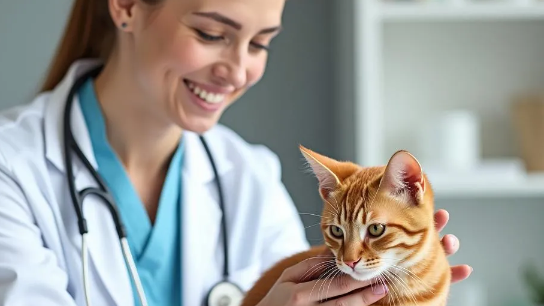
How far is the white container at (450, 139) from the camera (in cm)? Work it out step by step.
Edges: (421, 139), (479, 139)
Real span: about 16.7 cm
Span in the image = 479 - 421 = 58 px
Focal length: about 790 px
Depth = focal length * real span / span in the image = 790 * 16.7 / 58 = 227.5 cm
